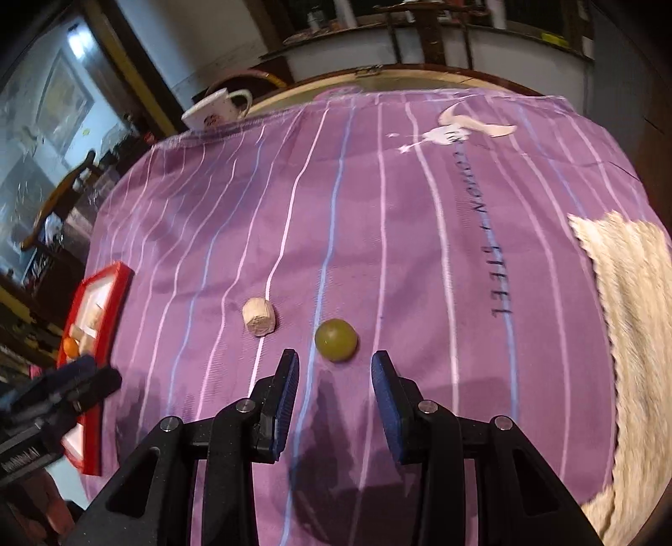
Q1. Determine whether the green grape is wider than 50 millimetres. Return JSON.
A1. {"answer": false}

Q2. Need the farther of the pale banana chunk and the green grape from the camera. Return JSON.
A2. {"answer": "pale banana chunk"}

Q3. I'm curious how wide the pale banana chunk is. In millimetres, please. Return JSON.
A3. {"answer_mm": 23}

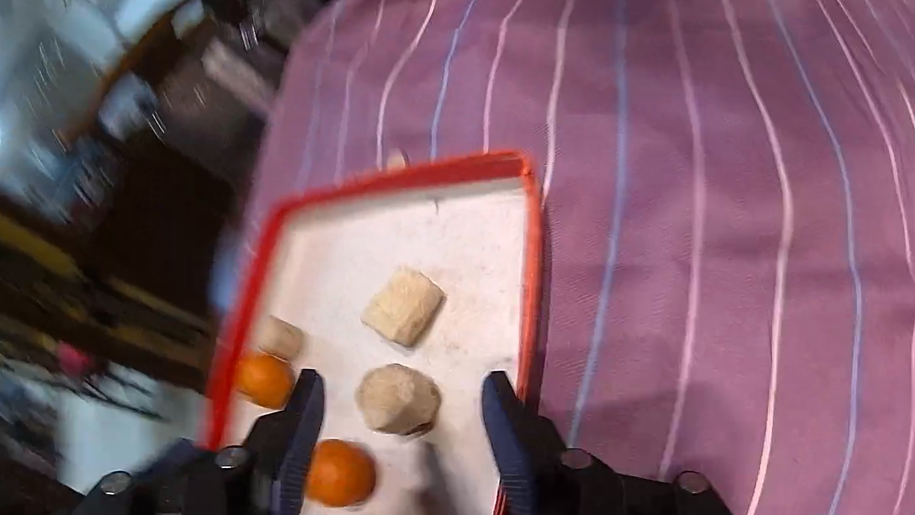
Q4. Determine whether the roll is wider than 20 millimetres. Return JSON.
A4. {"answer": true}

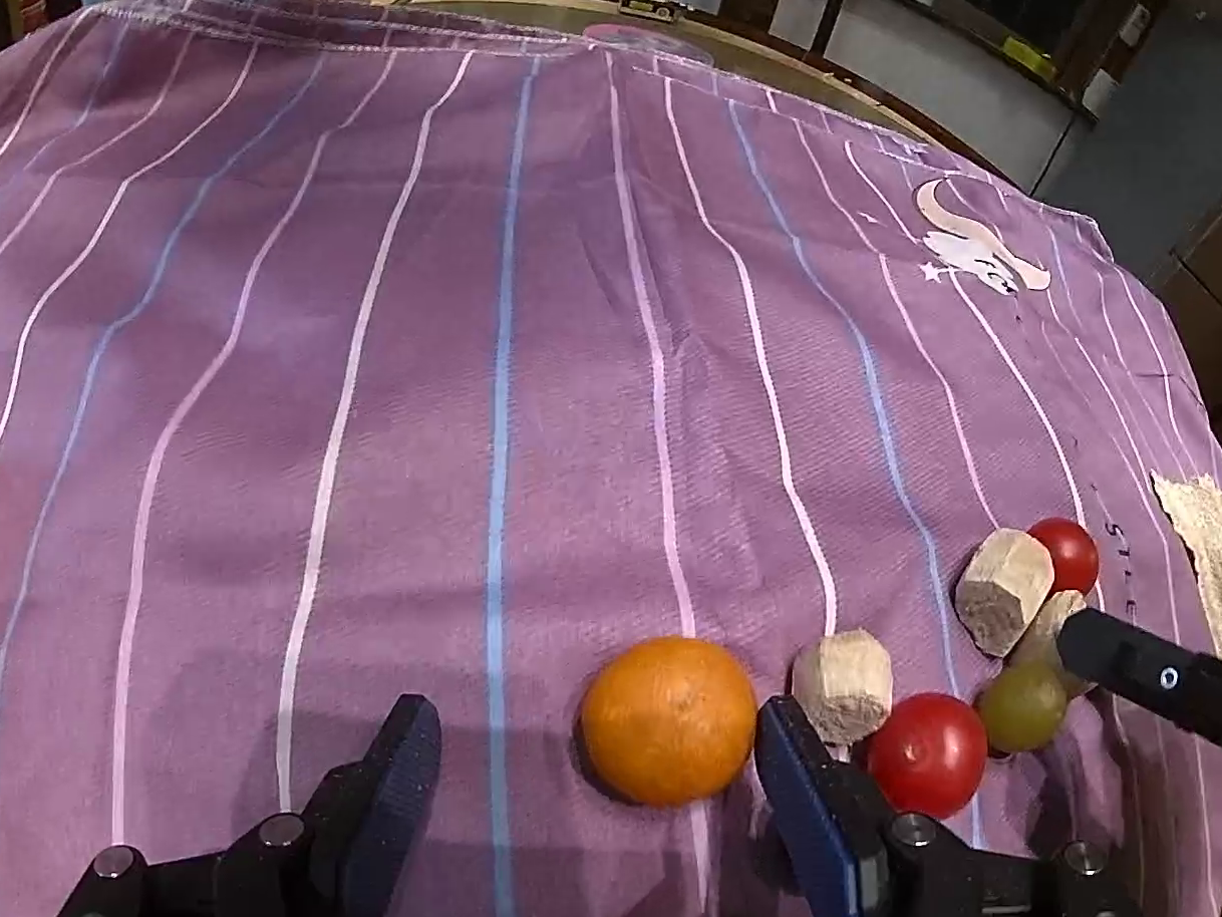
Q5. Determine whether the orange is wider than 78 millimetres. Return JSON.
A5. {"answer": false}

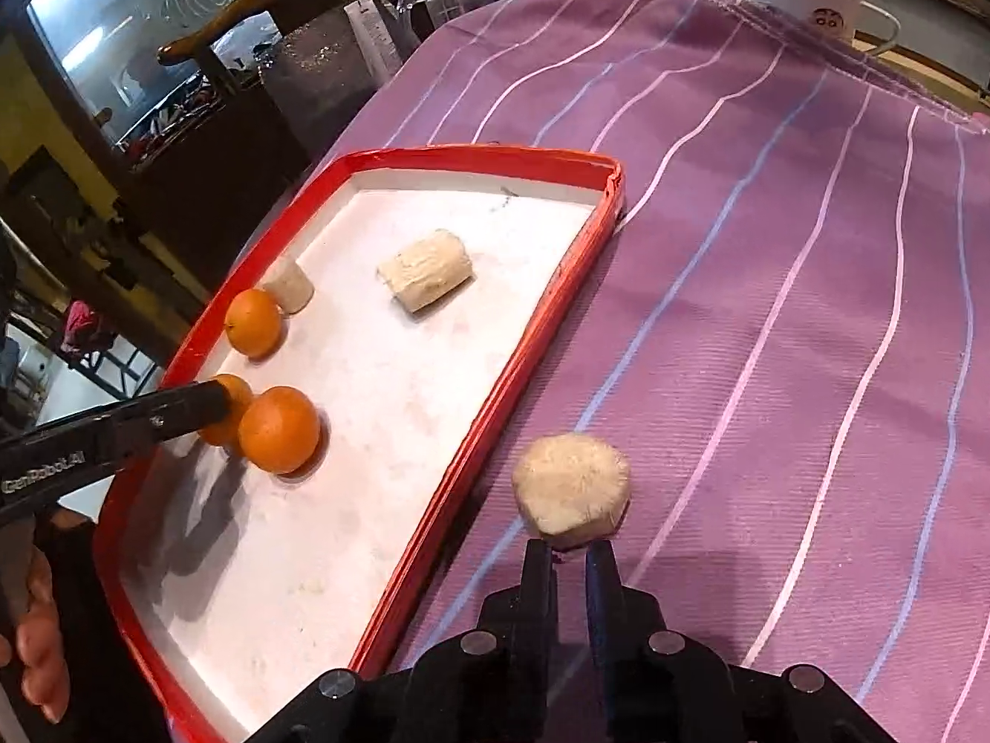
Q6. Determine whether the beige chunk is wider than 50 millimetres. Return JSON.
A6. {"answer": false}

